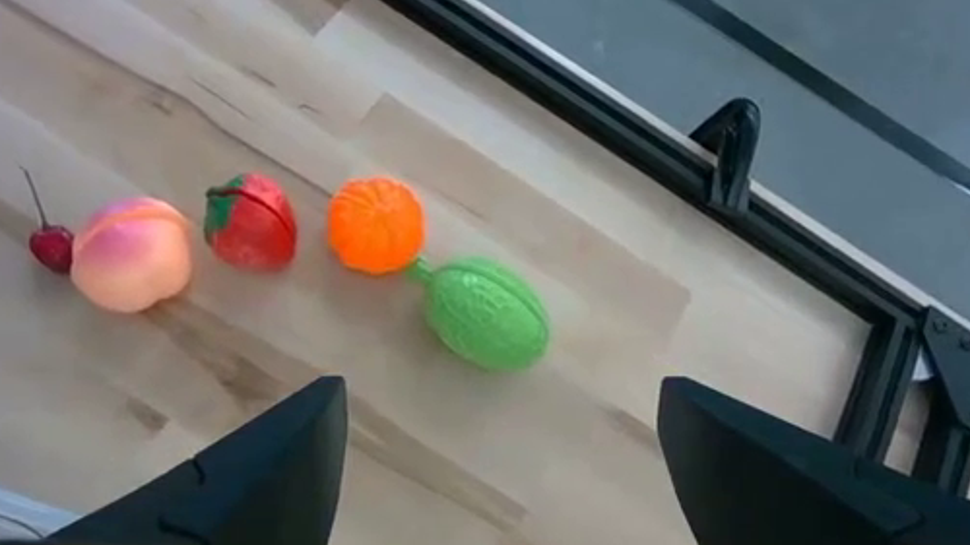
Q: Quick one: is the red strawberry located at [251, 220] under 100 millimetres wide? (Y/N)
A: Y.
